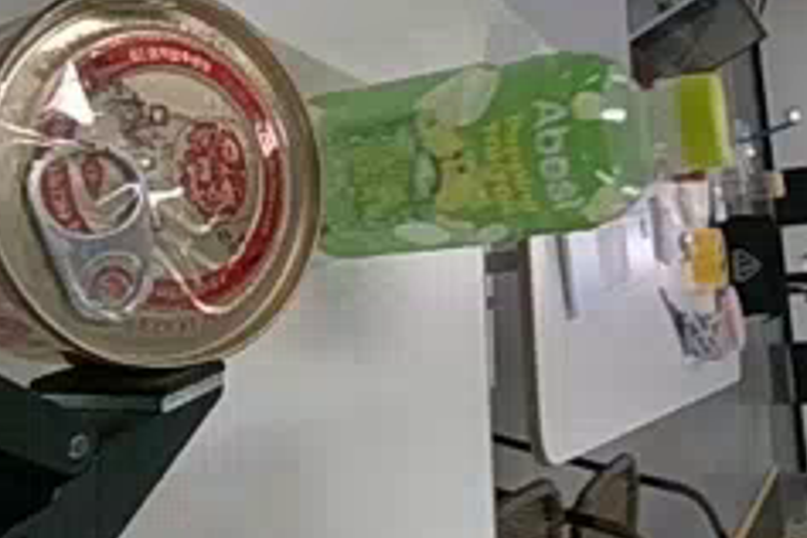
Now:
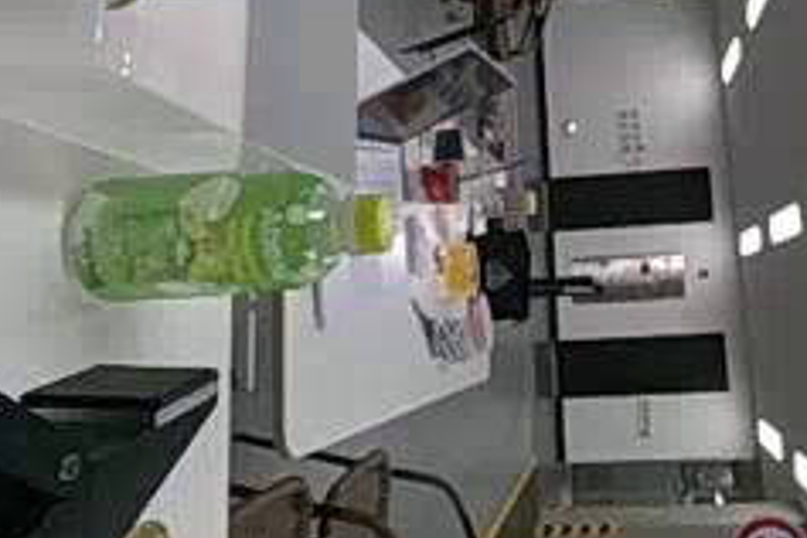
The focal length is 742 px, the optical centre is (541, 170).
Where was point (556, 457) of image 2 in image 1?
[798, 468]
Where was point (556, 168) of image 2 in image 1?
[780, 159]
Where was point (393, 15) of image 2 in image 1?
hidden
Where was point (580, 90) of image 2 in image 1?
[802, 73]
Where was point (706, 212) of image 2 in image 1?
out of view
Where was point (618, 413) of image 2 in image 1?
out of view
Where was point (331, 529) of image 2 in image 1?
out of view
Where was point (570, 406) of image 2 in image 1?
out of view
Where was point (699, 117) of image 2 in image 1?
out of view
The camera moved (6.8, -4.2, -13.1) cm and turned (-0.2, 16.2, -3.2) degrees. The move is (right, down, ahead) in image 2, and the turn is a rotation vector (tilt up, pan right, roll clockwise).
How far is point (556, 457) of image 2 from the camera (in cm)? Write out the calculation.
Match in image 1: (798, 468)
Lens distortion: small
With the camera's turn undone = (798, 468) rotated by (0.2, -16.2, 3.2) degrees = (563, 457)
Parallax in x = 563 - 556 = 7 px, too small to triangulate
Depth ≈ 713.6 cm
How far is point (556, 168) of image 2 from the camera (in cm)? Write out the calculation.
Match in image 1: (780, 159)
Lens distortion: small
With the camera's turn undone = (780, 159) rotated by (0.2, -16.2, 3.2) degrees = (563, 164)
Parallax in x = 563 - 556 = 7 px, too small to triangulate
Depth ≈ 726.5 cm
